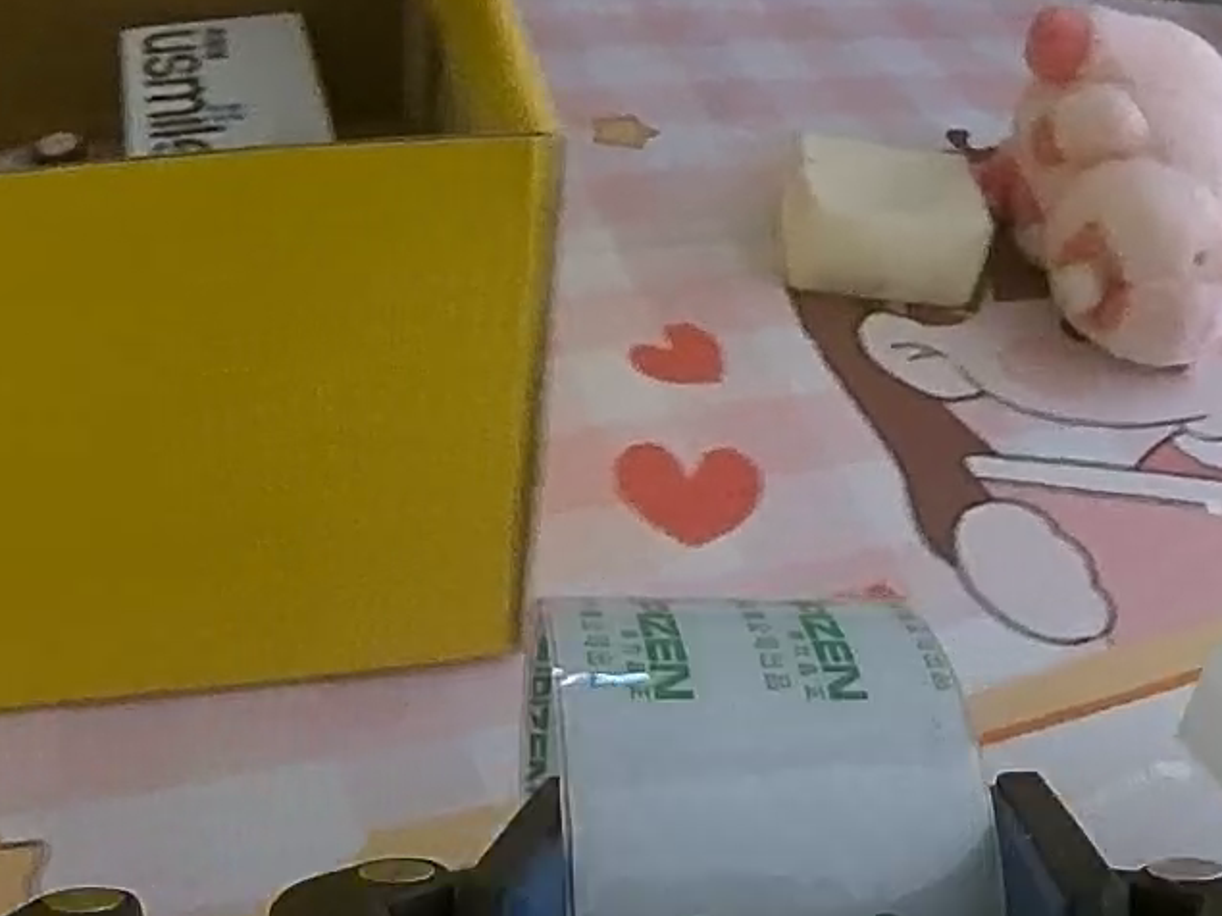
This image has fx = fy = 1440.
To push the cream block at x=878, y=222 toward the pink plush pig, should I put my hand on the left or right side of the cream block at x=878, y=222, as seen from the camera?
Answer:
Left.
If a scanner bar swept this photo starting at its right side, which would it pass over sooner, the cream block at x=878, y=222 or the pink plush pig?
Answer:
The pink plush pig.
